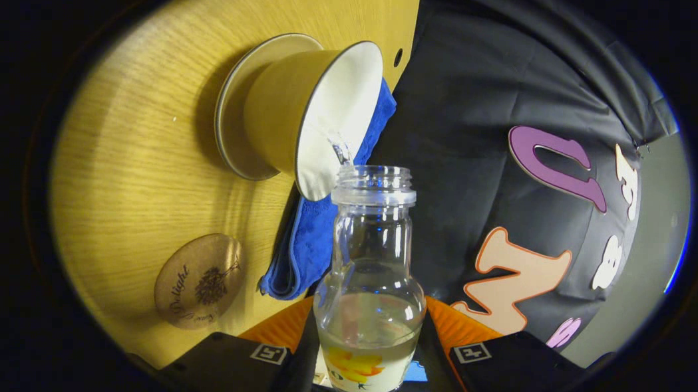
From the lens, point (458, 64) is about 48 cm away.
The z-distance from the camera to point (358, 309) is 8 cm.
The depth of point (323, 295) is 9 cm.
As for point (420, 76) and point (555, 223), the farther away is point (420, 76).
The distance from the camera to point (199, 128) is 11 cm.
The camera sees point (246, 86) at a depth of 11 cm.
